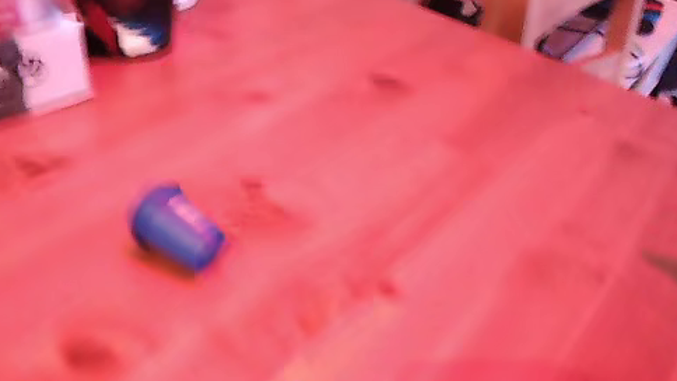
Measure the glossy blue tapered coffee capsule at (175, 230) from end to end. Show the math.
Physical size ~ 4.4 cm
Endpoints: (144, 199), (208, 263)
Apparent size = sqrt((208 - 144)**2 + (263 - 199)**2) = 91 px
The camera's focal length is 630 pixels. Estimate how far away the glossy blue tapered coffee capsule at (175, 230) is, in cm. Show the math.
Distance = focal length * physical size / apparent size = 630 * 4.4 / 91 = 30.5 cm
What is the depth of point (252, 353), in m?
0.288
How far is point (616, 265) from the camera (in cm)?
36.3
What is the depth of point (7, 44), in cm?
36.8
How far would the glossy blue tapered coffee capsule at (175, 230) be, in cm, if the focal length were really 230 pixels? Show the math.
Distance = focal length * physical size / apparent size = 230 * 4.4 / 91 = 11.1 cm
